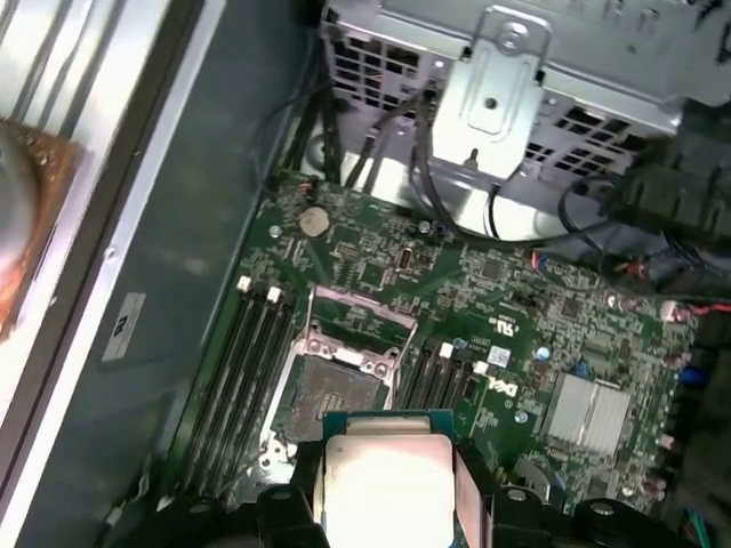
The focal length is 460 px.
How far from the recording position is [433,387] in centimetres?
29.5

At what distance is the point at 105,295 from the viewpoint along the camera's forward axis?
0.510 ft

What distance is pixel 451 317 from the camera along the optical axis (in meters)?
0.302

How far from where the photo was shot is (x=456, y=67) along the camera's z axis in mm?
232

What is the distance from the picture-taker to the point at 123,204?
157 millimetres

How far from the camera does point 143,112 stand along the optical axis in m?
0.159

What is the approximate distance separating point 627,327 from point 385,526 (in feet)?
0.764

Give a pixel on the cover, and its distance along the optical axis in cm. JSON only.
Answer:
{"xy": [363, 321], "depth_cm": 30.3}

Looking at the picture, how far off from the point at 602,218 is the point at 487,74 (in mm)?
153

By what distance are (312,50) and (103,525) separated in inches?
12.52

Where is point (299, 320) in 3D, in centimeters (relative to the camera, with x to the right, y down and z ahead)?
(-4.2, 2.8, 30.3)

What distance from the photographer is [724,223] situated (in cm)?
23.1

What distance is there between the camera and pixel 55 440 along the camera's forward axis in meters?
0.153

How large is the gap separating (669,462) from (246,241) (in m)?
0.313

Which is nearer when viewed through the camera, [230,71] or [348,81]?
[230,71]

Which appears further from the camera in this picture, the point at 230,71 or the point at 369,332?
the point at 369,332

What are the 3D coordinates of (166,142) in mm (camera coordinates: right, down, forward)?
(-69, -48, 159)

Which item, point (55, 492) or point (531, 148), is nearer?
point (55, 492)
